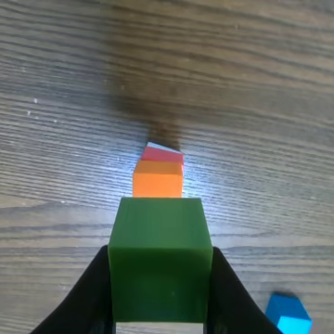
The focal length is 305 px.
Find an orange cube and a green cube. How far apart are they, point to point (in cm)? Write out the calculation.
Orange cube: pixel (157, 181), depth: about 16.8 cm
Green cube: pixel (160, 255), depth: about 7.7 cm
Offset across the image: about 1.5 cm
Depth offset = 16.8 - 7.7 = 9.1 cm
Straight-line distance = sqrt(offset across the image^2 + depth offset^2) = sqrt(1.5^2 + 9.1^2) = 9.2 cm
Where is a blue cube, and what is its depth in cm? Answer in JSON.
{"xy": [287, 313], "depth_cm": 24.2}
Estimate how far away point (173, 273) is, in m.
0.08
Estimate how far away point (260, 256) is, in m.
0.25
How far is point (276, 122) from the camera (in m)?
0.22
